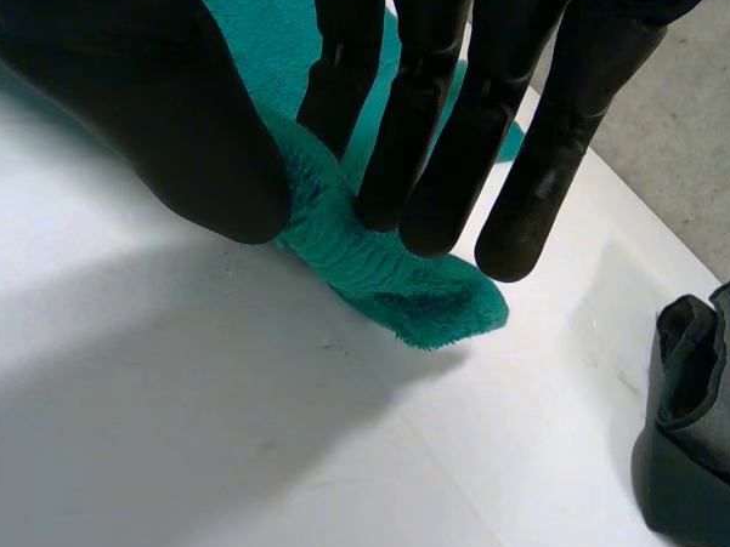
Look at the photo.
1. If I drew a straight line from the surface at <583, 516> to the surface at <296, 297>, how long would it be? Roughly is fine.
About 14 centimeters.
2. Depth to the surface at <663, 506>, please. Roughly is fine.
About 21 centimeters.
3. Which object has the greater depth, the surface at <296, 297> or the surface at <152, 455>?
The surface at <296, 297>.
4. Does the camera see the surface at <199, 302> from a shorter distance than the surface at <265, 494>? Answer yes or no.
No.
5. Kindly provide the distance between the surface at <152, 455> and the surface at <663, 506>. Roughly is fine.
About 21 centimeters.
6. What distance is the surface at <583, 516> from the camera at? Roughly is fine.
About 19 centimeters.
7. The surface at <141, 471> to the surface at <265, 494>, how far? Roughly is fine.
About 3 centimeters.
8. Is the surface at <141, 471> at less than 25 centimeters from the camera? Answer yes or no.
Yes.
